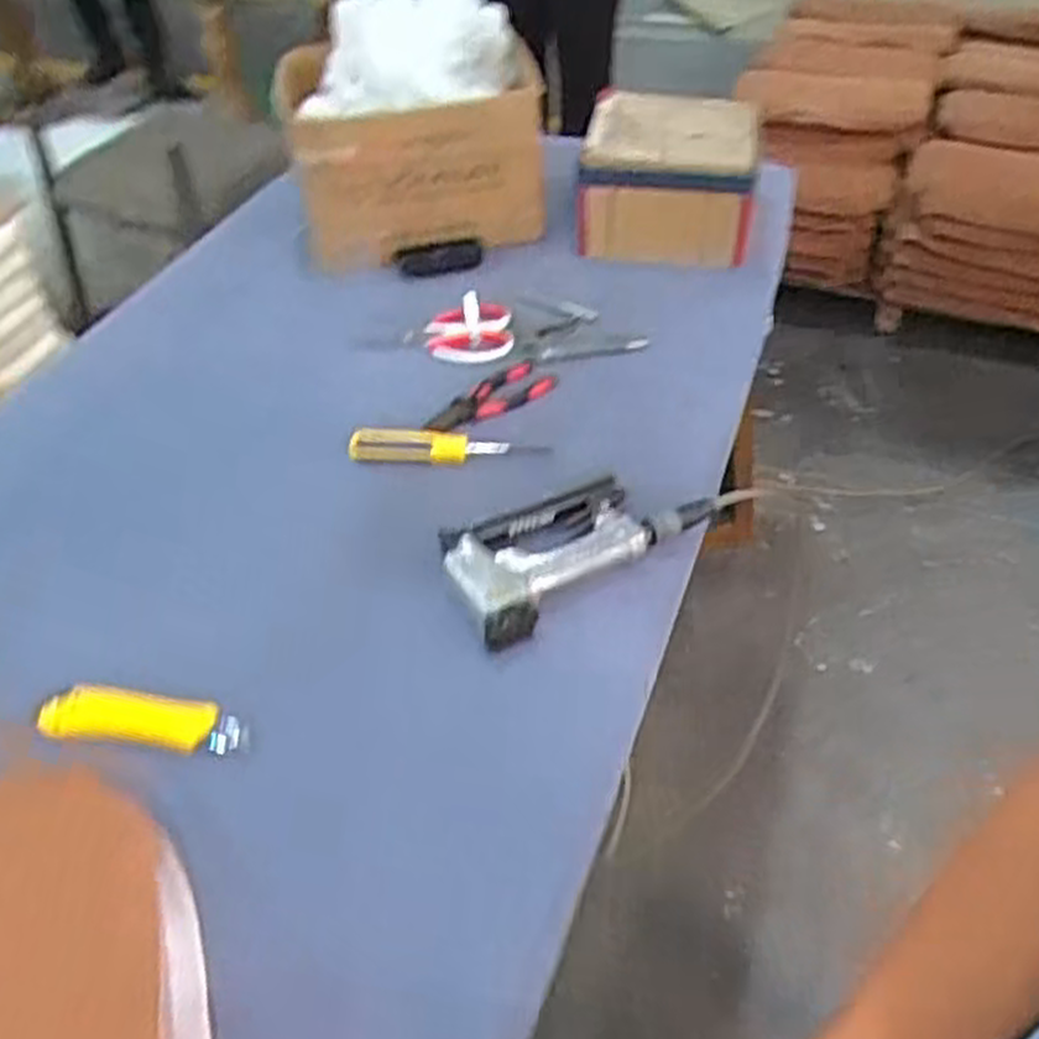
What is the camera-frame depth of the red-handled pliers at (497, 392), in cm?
102.2
